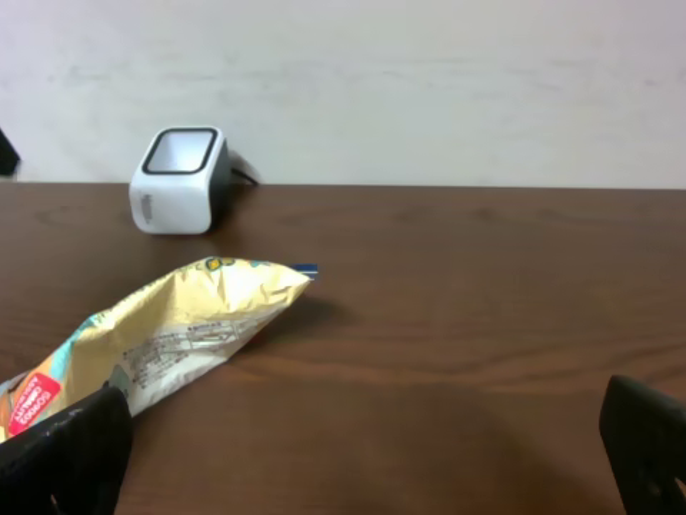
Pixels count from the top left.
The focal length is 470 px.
Operator: If I drew a straight line from the point at <608, 200> to the point at <639, 464>, how long would it be (centimetres)?
Robot: 54.1cm
Operator: Along the viewing direction, how far away is the point at <439, 432> (centimetres)?
Robot: 28.3cm
Operator: I want to know how far the point at <183, 145> is from the camera. Measure in centimetres.
Robot: 52.8cm
Operator: The point at <203, 465> or the point at <599, 76>, which one's closer?
Robot: the point at <203, 465>
